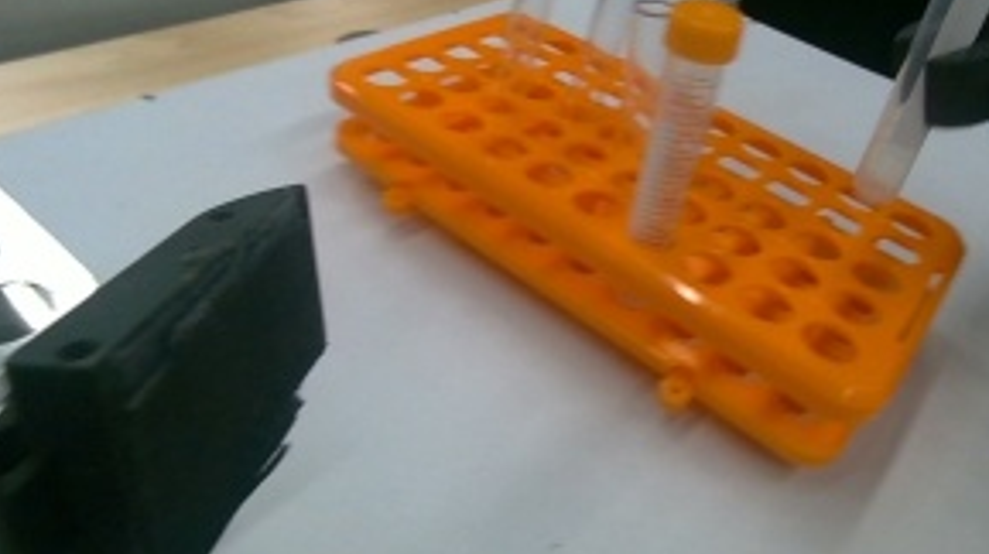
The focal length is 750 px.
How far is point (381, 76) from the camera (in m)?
0.319
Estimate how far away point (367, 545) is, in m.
0.202
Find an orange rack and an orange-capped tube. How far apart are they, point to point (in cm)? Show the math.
Orange rack: at (775, 312), depth ≈ 24.2 cm
Orange-capped tube: at (710, 22), depth ≈ 20.0 cm
Offset in the image plane ≈ 8.9 cm
Depth offset = 24.2 - 20.0 = 4.2 cm
Straight-line distance = sqrt(offset in the image plane^2 + depth offset^2) = sqrt(8.9^2 + 4.2^2) = 9.8 cm
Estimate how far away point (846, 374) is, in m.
0.217
